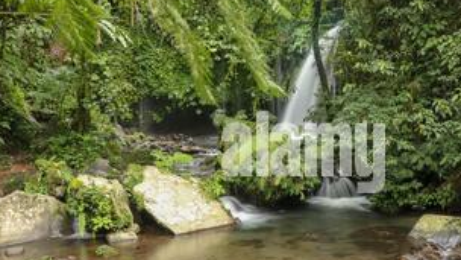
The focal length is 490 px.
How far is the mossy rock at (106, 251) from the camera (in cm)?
655.7
